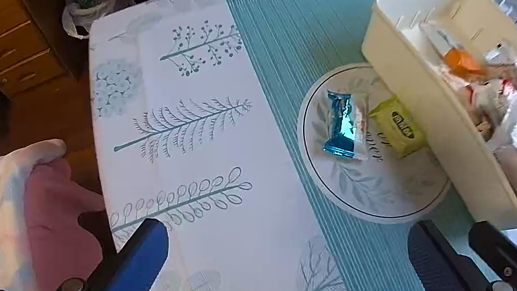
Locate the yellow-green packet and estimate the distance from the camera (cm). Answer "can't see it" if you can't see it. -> (400, 126), 34.6 centimeters
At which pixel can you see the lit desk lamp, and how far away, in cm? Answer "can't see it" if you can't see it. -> can't see it
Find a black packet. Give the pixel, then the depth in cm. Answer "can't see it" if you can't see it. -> can't see it
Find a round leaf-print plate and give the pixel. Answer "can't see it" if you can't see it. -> (367, 194)
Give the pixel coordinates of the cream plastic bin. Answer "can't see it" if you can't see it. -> (408, 78)
